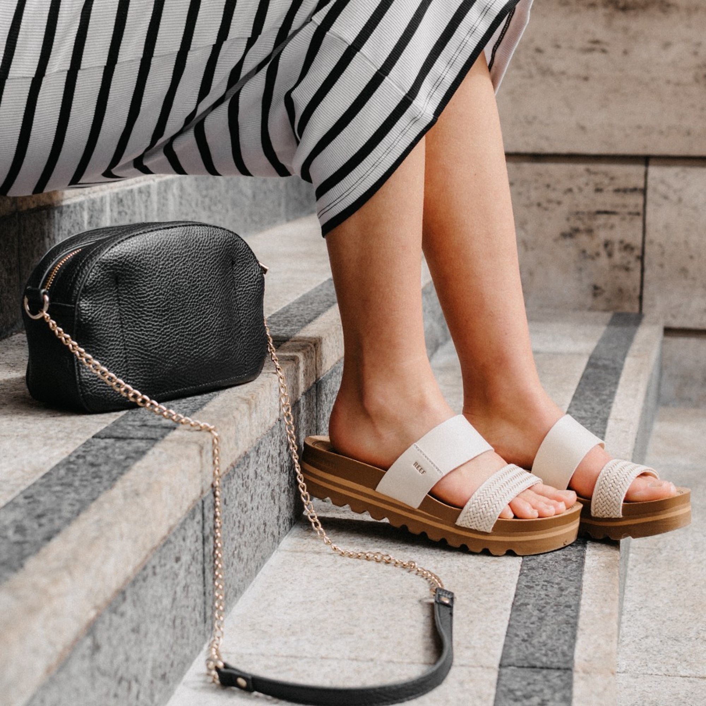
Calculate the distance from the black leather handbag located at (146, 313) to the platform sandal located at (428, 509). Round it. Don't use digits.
Thirty-one centimetres
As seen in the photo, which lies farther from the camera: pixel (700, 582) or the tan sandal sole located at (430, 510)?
Pixel (700, 582)
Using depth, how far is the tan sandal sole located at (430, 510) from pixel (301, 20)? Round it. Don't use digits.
Forty-four centimetres
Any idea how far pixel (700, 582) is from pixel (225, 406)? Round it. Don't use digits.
Sixty-four centimetres
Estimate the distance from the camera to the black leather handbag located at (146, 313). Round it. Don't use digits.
One hundred thirty-two centimetres
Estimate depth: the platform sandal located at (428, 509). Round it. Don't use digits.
One hundred forty-one centimetres
